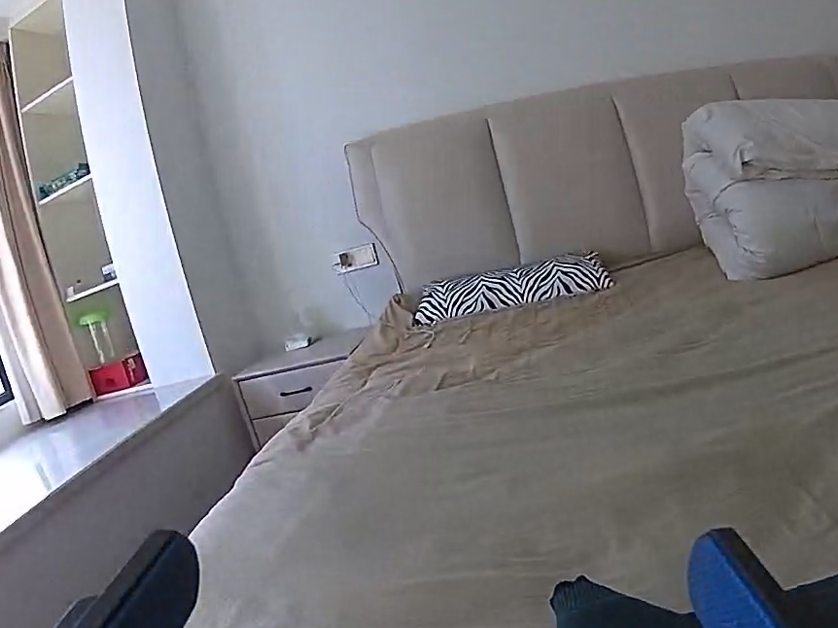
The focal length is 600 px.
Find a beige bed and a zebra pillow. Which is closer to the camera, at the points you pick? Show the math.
Beige bed: pixel (634, 461), depth ≈ 74.4 cm
Zebra pillow: pixel (518, 287), depth ≈ 185.9 cm
Compare the depths: 74.4 < 185.9
Answer: beige bed
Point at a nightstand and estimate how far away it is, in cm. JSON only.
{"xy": [295, 373], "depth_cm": 209.5}
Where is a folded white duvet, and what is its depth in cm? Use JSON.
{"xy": [799, 190], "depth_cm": 129.2}
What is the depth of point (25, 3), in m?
1.892
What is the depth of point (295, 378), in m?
2.099
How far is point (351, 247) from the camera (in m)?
2.383
